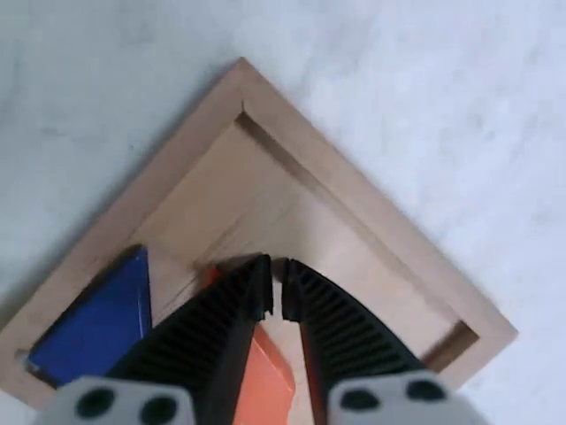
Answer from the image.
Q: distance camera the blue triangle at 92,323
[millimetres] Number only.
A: 118
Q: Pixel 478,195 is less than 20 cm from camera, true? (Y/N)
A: Y
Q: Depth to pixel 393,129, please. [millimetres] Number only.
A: 118
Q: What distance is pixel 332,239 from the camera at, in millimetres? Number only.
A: 125
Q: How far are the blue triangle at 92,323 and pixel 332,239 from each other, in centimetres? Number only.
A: 7.6
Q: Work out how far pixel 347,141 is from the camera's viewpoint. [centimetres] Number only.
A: 11.8
